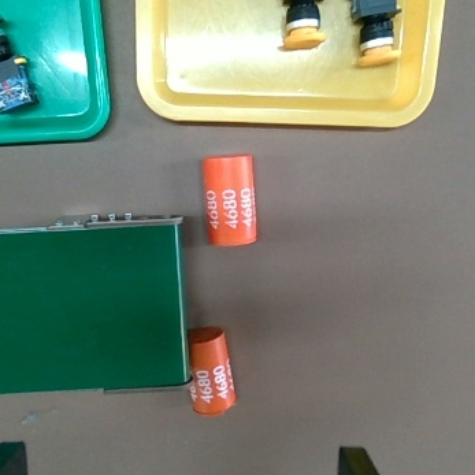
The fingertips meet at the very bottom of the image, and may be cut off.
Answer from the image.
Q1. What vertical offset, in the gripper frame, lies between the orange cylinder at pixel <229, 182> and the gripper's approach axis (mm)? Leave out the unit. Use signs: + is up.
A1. 98

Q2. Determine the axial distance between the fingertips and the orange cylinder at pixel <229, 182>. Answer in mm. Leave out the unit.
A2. 322

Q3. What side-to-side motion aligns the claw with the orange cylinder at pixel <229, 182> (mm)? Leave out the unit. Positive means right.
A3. 20

